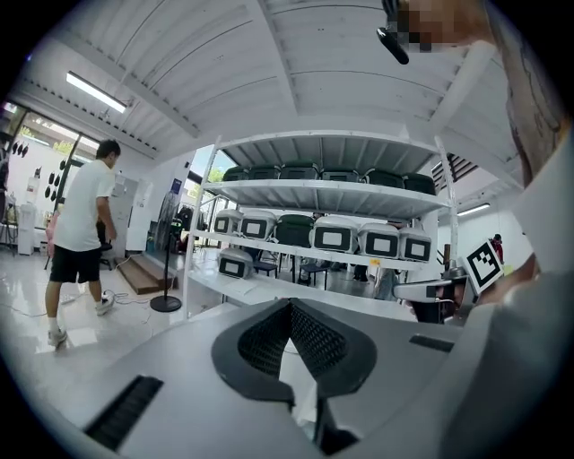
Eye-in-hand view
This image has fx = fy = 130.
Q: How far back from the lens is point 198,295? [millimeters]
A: Maybe 1755 millimeters.
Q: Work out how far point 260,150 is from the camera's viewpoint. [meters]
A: Close to 1.191 meters.
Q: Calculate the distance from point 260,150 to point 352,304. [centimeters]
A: Approximately 162.6 centimeters.
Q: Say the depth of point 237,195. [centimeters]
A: Roughly 133.6 centimeters from the viewpoint.
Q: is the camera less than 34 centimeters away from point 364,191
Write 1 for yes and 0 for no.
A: 0
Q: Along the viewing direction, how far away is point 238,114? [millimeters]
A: The depth is 1739 millimeters.
